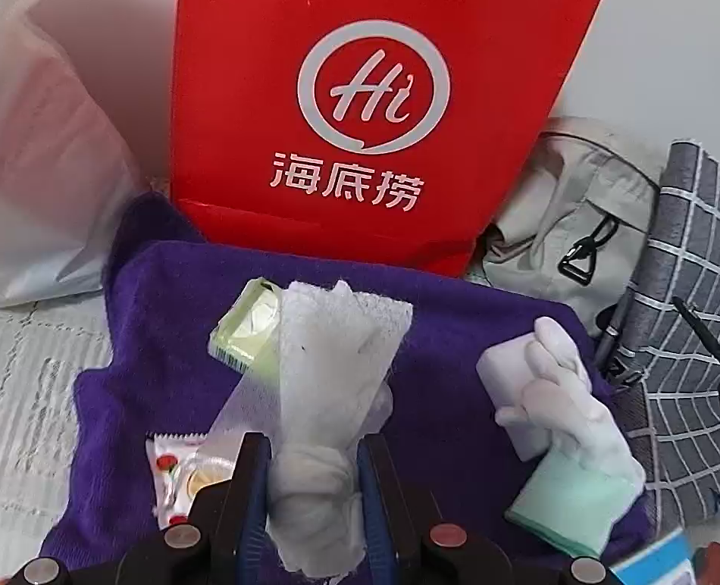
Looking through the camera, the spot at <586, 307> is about 37 cm away.
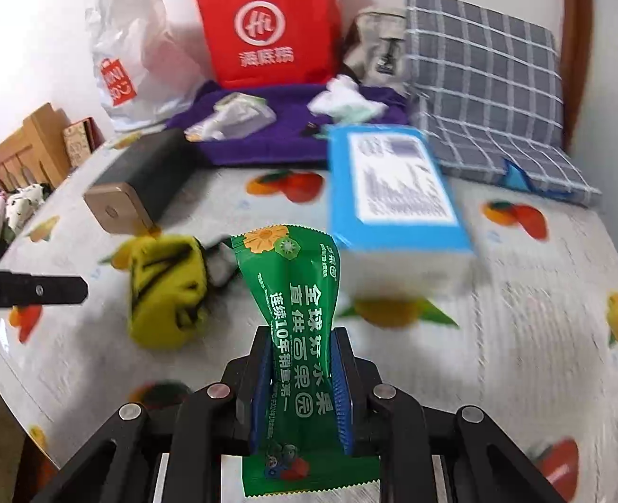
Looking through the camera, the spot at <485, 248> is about 22 cm away.
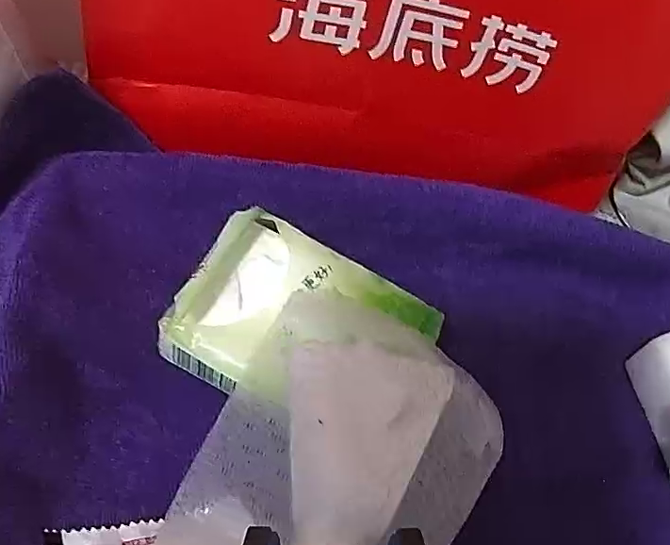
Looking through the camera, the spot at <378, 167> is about 23 cm away.
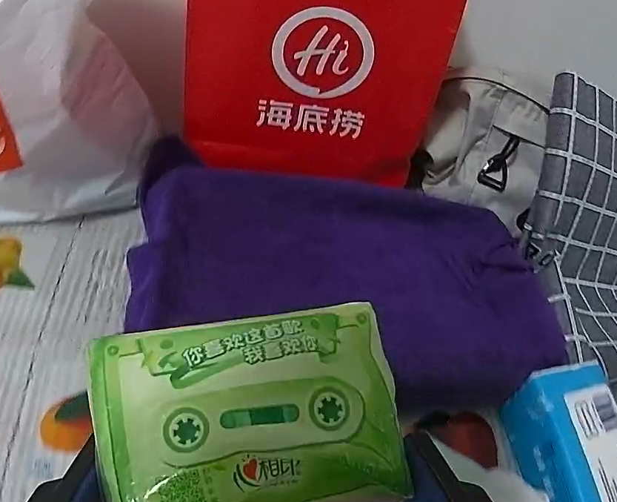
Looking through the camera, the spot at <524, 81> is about 41 cm away.
